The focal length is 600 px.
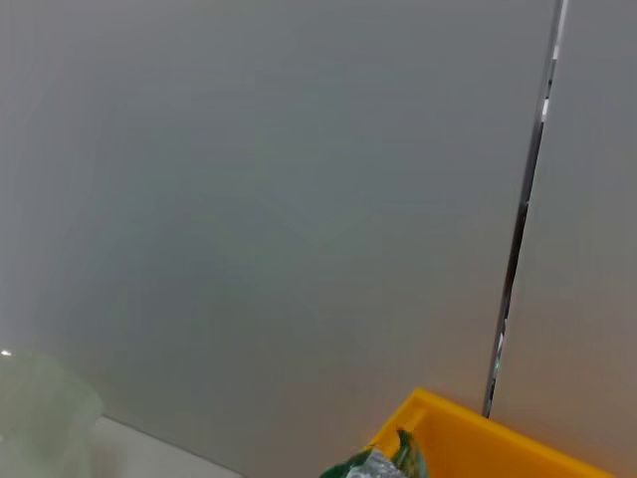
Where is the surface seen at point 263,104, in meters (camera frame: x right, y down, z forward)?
(-0.030, -0.066, 0.292)

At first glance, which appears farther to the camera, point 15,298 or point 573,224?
point 15,298

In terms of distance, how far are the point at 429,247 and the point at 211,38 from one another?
144 millimetres

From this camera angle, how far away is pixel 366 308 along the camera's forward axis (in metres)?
0.312

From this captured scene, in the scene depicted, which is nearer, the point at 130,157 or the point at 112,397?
the point at 130,157

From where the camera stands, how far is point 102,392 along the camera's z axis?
46.1 cm

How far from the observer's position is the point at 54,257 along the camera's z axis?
42.5 cm

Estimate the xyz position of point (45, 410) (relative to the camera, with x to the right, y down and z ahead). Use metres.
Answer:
(-0.188, 0.115, 0.410)

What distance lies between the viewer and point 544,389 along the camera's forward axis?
0.935 ft

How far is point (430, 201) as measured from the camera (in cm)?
27.3

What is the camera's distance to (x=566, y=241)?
0.255 meters

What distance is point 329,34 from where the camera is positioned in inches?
10.35

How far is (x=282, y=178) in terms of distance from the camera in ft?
1.002

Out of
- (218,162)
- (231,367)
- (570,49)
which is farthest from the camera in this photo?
(231,367)

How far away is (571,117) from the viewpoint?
0.769ft

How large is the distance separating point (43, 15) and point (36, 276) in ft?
0.640

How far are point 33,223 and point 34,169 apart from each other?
0.044 meters

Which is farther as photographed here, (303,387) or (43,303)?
(43,303)

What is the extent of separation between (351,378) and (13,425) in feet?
0.828

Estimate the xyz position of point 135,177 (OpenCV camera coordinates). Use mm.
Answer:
(-111, -37, 354)

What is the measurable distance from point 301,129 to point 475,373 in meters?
0.146

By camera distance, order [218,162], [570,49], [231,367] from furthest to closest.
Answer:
[231,367], [218,162], [570,49]

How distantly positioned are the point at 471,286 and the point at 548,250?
3.8cm
